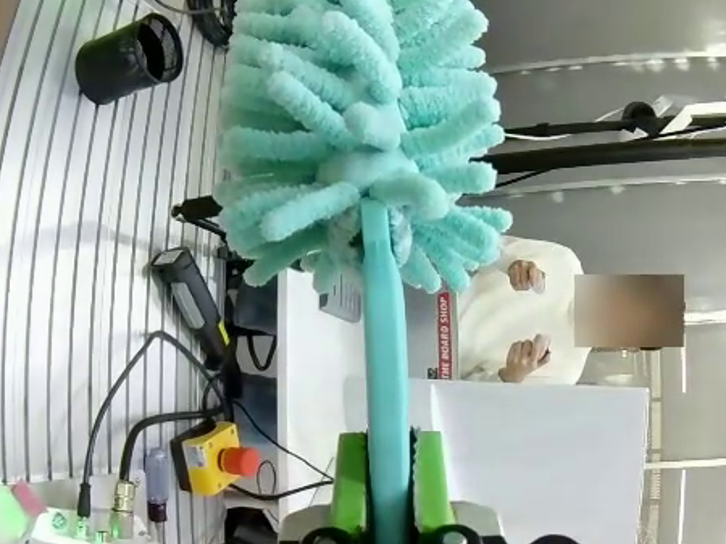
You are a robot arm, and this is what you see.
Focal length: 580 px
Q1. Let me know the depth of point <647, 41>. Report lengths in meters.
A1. I'd estimate 2.46 m.

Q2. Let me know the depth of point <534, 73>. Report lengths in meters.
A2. I'd estimate 2.66 m.

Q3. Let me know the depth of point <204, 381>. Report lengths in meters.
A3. I'd estimate 0.76 m.

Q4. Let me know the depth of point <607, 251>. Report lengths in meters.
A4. I'd estimate 2.40 m.

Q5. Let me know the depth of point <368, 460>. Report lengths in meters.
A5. I'd estimate 0.12 m.

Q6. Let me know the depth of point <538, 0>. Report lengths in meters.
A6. I'd estimate 2.69 m.

